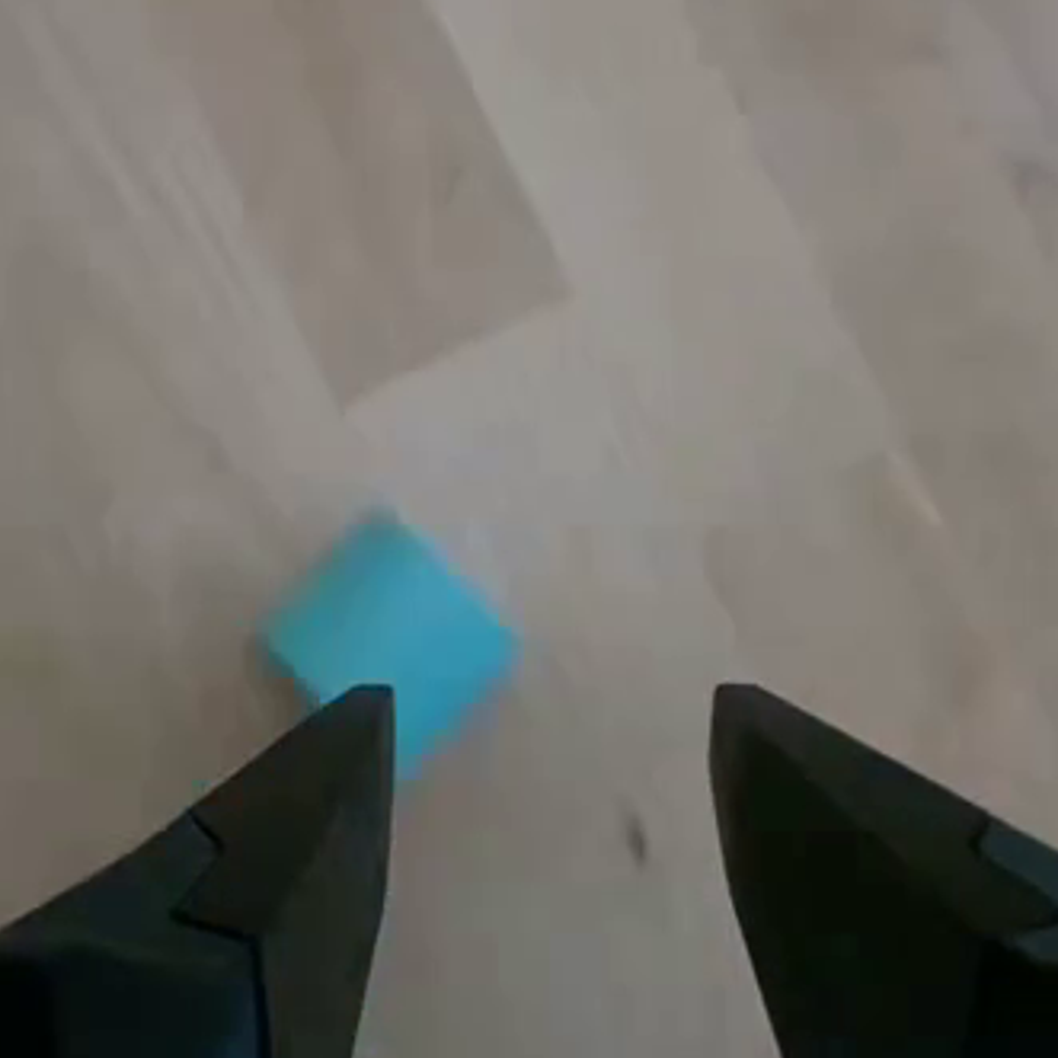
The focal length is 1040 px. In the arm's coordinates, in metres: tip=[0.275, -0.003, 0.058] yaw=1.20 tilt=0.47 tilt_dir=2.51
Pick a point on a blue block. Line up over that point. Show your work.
Blue block: pixel (394, 640)
Spot straight below the gripper: (469, 694)
Offset right in the image ≈ -0.012 m
Offset up in the image ≈ 0.008 m
Image right, in the arm's axes = (cos(yaw), sin(yaw)) = (cos(1.20), sin(1.20)) = (0.362, 0.932)
Image up, in the arm's axes = (-sin(yaw), cos(yaw)) = (-0.932, 0.362)
Move = offset right × image right + offset up × image up = -0.012 × (0.362, 0.932) + 0.008 × (-0.932, 0.362) = (-0.012, -0.008) m
New position = tip + move = (0.275, -0.003) + (-0.012, -0.008) = (0.263, -0.011) m
Length of the move = √((-0.012)² + (-0.008)²) = 0.014 m
Lined up before the move (within 0.02 m)? 0.014 < 0.02, so yes
